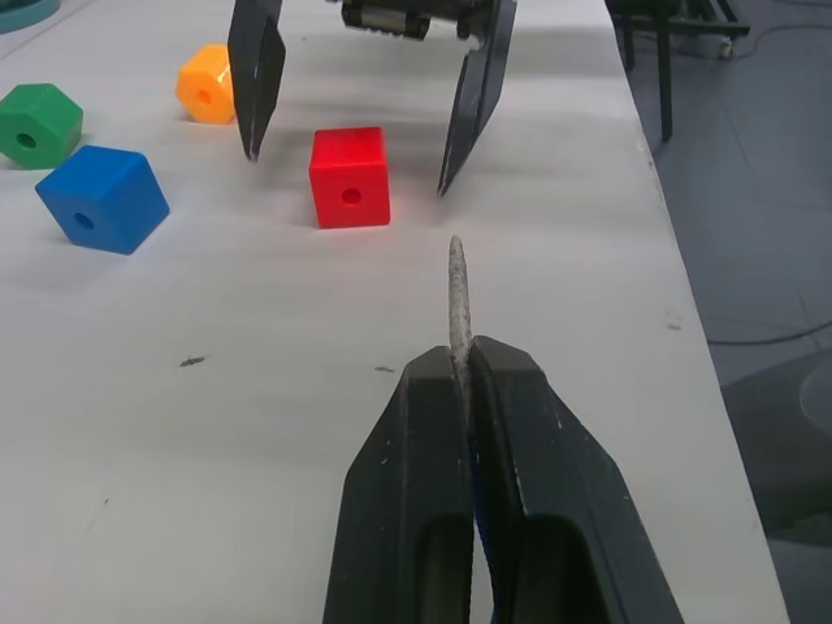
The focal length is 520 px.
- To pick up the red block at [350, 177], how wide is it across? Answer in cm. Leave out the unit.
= 3
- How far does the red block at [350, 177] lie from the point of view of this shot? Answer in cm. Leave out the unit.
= 19
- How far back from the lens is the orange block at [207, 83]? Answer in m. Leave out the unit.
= 0.25
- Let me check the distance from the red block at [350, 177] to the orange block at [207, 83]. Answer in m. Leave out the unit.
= 0.11
